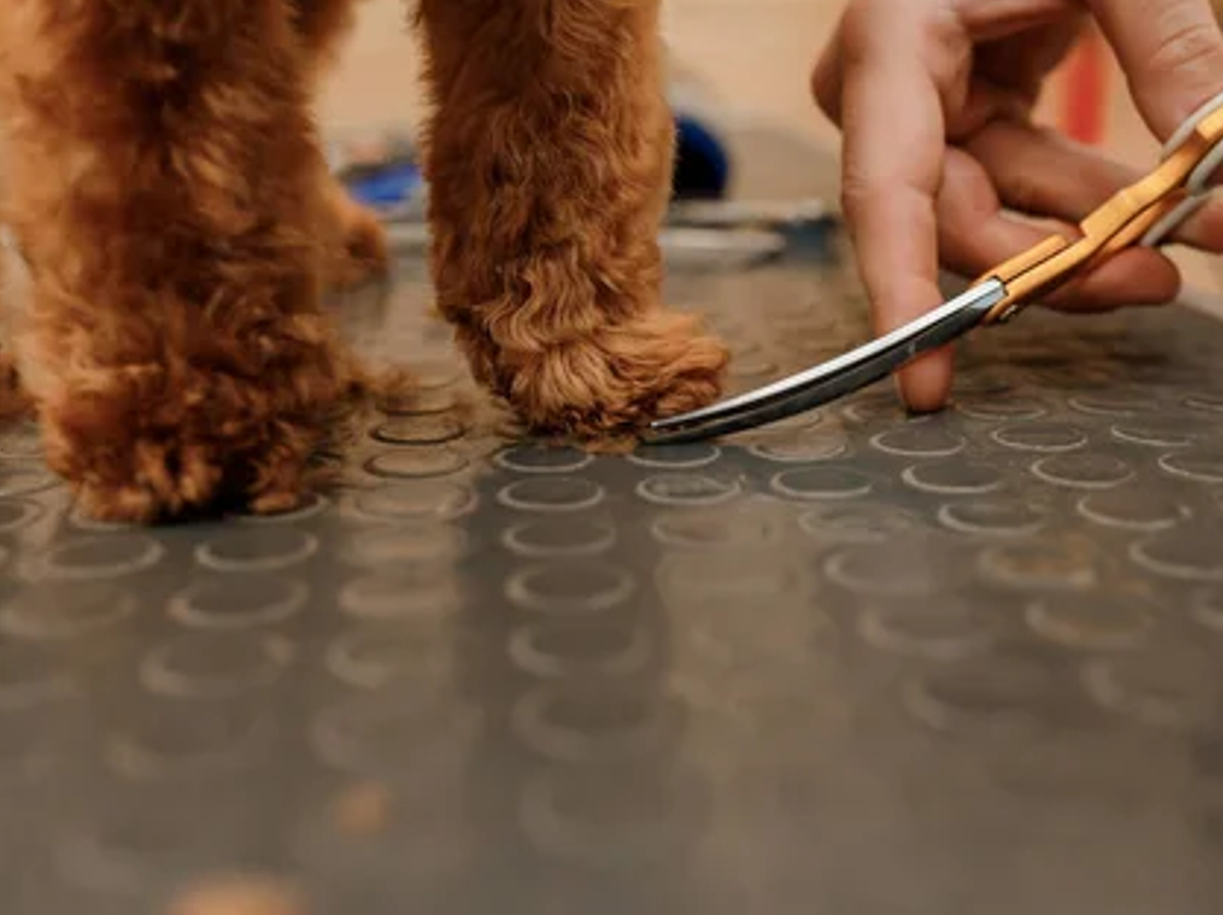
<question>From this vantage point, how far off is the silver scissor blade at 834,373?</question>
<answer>It's about 0.448 m away.</answer>
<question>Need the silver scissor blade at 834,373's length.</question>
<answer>I'd say 0.085 m.</answer>
